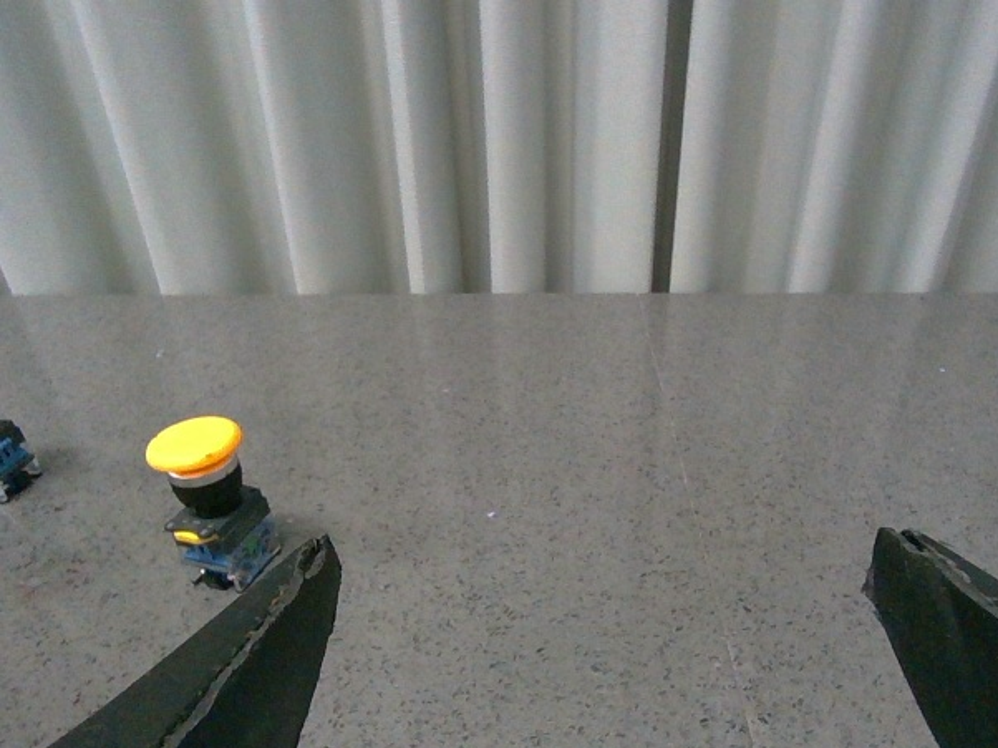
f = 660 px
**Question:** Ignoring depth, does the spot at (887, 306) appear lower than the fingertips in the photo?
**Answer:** no

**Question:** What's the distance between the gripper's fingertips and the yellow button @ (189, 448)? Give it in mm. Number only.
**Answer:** 240

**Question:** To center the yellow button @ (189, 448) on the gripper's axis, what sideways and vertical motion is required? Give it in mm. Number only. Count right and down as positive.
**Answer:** [-156, 88]

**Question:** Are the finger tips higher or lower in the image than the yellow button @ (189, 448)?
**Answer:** lower

